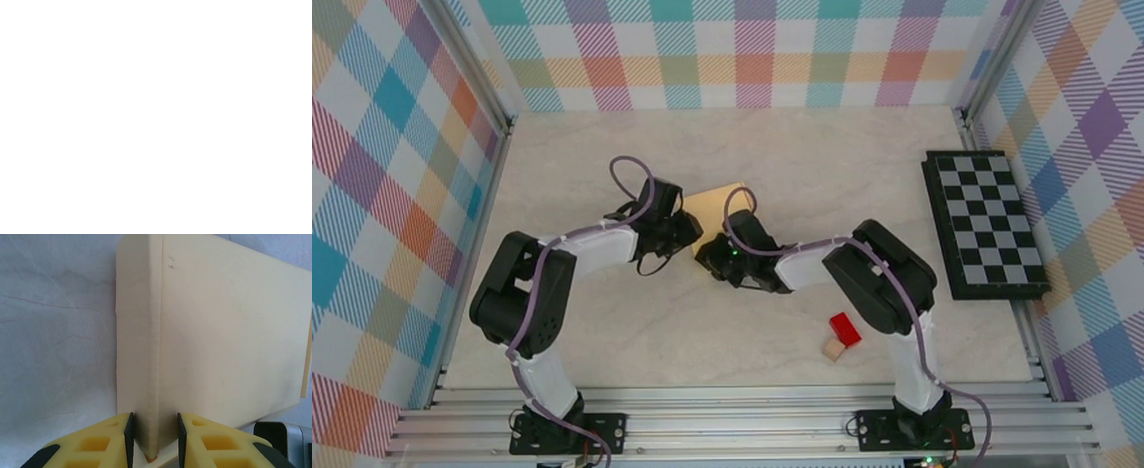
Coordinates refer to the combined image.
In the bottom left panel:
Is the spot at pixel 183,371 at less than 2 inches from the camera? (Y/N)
N.
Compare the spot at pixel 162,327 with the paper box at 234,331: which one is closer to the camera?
That's the spot at pixel 162,327.
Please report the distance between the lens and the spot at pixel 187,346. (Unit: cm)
Maybe 8.5 centimetres.
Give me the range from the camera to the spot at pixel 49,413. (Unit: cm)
I'd estimate 9.7 centimetres.
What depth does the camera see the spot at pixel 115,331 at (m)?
The camera is 0.111 metres from the spot at pixel 115,331.
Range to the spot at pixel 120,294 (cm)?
The depth is 9.2 centimetres.
